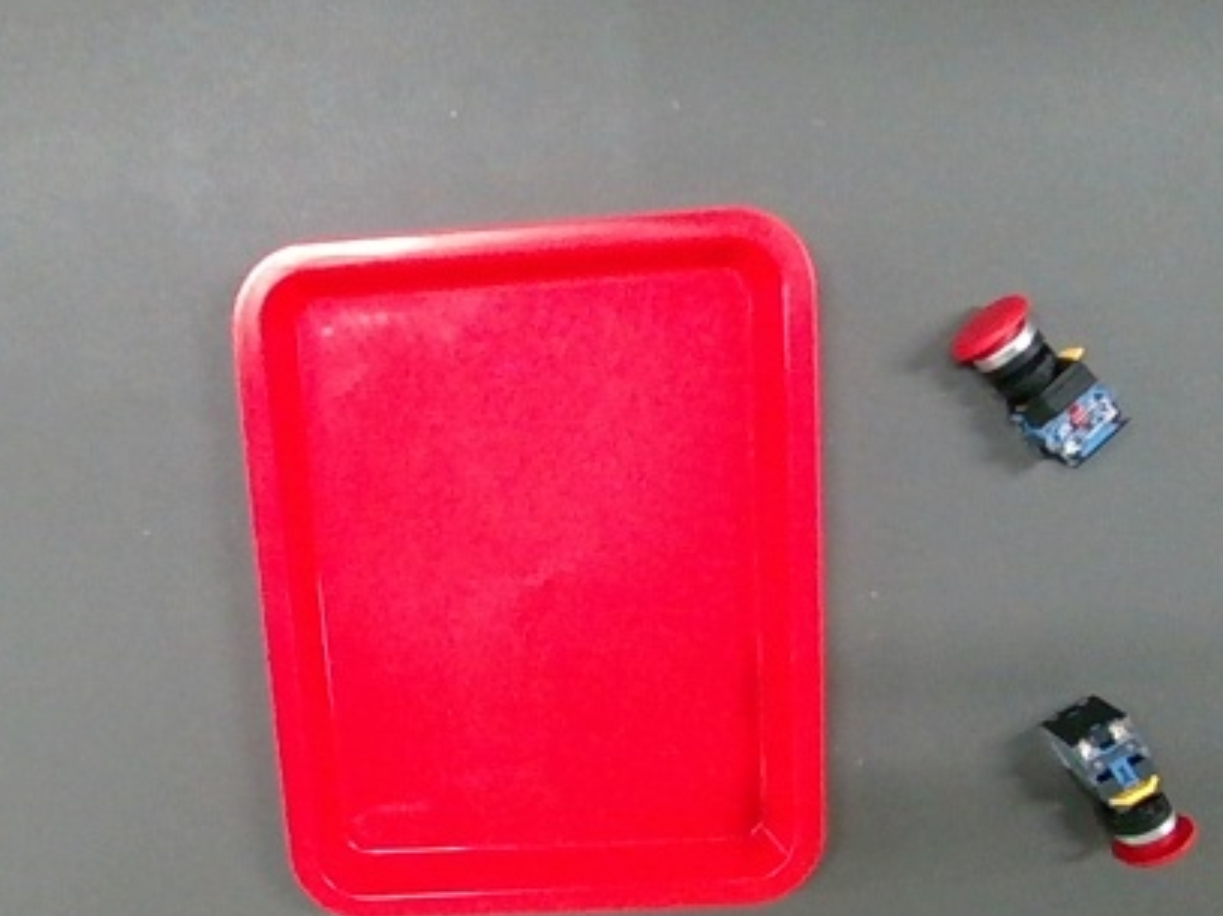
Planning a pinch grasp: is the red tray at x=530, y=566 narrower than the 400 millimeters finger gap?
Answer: Yep
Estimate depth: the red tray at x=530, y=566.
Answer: 57.9 centimeters
